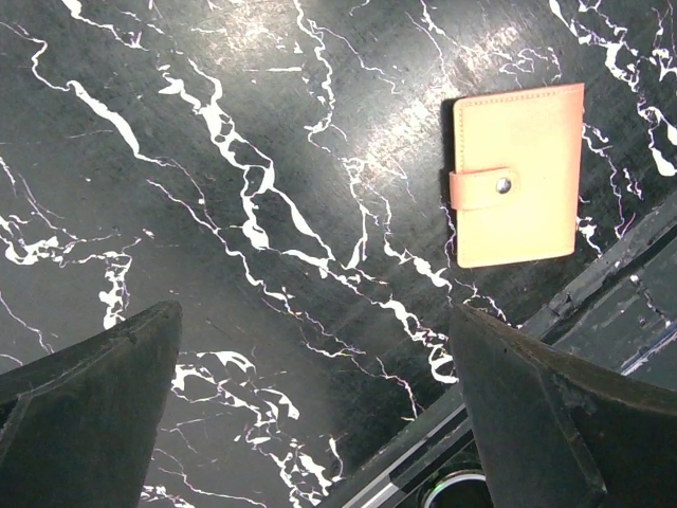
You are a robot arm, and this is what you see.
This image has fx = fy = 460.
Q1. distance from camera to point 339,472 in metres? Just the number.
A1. 0.352

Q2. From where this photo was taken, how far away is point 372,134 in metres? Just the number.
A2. 0.274

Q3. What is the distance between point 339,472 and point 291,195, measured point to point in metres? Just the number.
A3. 0.220

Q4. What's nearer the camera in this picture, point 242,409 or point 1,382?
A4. point 1,382

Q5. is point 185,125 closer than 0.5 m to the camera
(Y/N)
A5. Y

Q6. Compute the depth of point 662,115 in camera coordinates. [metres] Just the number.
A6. 0.300

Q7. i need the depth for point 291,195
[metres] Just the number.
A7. 0.277

